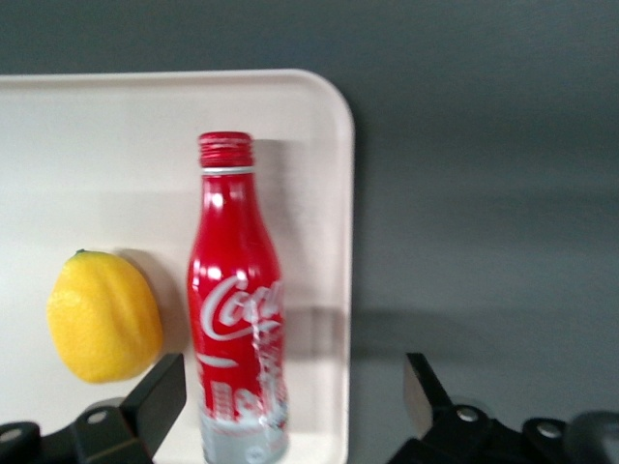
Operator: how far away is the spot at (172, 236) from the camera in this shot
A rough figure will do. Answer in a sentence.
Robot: It's 23 cm away.
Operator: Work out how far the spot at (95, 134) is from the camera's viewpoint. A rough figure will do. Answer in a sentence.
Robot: Its depth is about 23 cm.
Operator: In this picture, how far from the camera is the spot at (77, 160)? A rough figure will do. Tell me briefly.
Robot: About 23 cm.
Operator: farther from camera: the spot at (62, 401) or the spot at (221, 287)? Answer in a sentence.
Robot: The farther one is the spot at (62, 401).
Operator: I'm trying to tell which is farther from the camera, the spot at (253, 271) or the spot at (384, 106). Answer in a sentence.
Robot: The spot at (384, 106) lies farther out.
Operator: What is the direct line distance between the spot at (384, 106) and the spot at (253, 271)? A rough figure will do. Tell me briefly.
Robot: Best guess: 12 cm.
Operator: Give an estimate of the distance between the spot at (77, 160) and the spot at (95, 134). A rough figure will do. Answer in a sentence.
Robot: My estimate is 2 cm.
